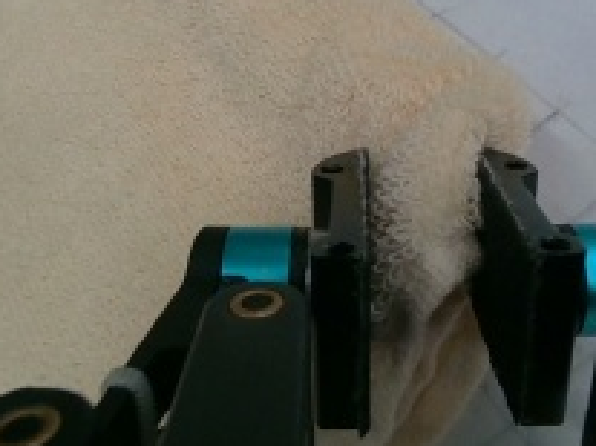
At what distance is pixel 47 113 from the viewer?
16.0cm

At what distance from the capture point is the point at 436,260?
0.09m

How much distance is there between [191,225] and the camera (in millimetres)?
118

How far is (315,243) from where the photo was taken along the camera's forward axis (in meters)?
0.08

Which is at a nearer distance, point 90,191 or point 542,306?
point 542,306

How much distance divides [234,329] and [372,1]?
84 millimetres

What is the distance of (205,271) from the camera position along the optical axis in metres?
0.08

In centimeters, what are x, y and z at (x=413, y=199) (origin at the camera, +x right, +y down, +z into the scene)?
(1.7, -0.3, 9.3)

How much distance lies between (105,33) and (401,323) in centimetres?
11.9

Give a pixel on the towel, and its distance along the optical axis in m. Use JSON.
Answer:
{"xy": [30, 125], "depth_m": 0.161}

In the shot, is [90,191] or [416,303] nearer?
[416,303]

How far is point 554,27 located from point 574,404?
8.2 centimetres

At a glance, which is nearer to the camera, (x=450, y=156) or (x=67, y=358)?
(x=450, y=156)

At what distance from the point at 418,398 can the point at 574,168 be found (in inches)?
2.24

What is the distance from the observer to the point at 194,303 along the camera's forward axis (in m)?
0.08

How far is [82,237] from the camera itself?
0.14 meters

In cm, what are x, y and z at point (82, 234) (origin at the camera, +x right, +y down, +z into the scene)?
(-4.7, 0.2, 14.2)

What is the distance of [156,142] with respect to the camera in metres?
0.13
